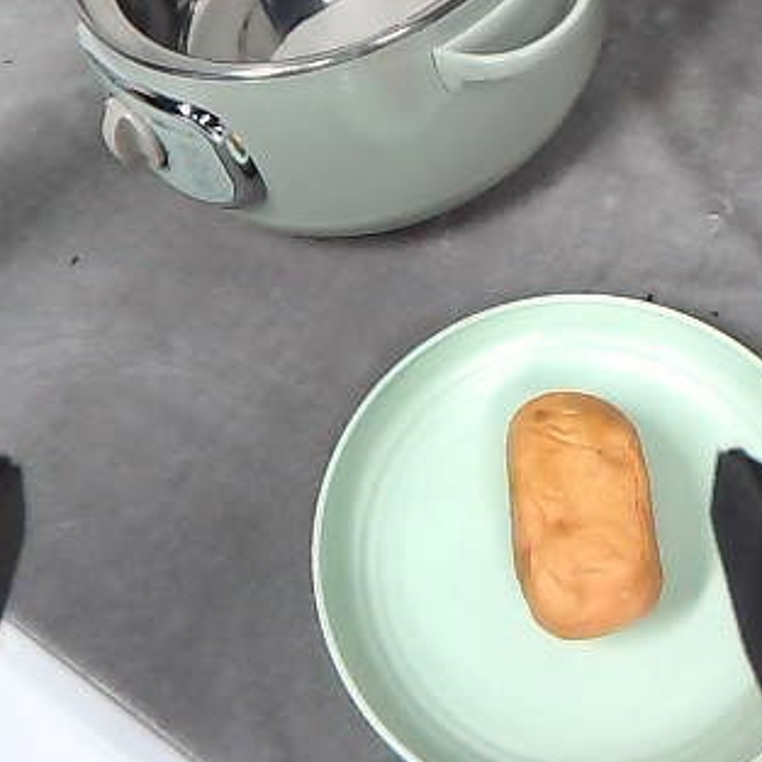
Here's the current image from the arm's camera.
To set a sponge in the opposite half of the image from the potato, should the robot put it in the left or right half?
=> Left.
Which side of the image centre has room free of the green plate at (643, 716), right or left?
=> Left.
